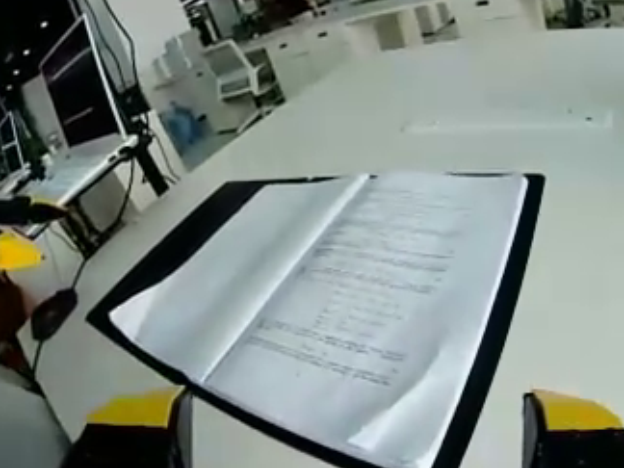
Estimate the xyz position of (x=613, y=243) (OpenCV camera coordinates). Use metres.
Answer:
(0.231, 0.009, 0.252)

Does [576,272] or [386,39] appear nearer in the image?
[576,272]

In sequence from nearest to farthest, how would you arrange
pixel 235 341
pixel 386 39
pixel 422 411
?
pixel 422 411
pixel 235 341
pixel 386 39

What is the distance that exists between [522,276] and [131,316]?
0.40 metres

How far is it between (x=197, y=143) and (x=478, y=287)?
13.292 ft

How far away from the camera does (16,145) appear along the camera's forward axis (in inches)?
47.63

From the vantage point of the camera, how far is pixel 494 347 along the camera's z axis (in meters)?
0.23

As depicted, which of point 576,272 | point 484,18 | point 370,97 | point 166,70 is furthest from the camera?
point 166,70

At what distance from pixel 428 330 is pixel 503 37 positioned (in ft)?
2.99

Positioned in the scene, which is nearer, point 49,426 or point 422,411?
point 422,411

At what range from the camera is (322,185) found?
1.660ft

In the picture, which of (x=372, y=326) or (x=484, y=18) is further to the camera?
(x=484, y=18)

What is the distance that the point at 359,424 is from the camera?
219 millimetres

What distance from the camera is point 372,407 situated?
0.738 ft

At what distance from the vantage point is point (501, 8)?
1.87 metres

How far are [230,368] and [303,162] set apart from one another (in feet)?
1.23

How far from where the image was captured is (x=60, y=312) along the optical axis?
49.7 centimetres

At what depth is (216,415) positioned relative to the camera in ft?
0.91

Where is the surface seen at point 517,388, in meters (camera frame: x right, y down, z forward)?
(0.118, 0.092, 0.205)

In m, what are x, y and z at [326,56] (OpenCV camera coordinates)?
(0.085, -1.246, 2.677)

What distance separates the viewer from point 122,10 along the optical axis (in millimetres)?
3691

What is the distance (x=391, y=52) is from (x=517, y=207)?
90.4cm

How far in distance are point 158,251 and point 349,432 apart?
16.39 inches
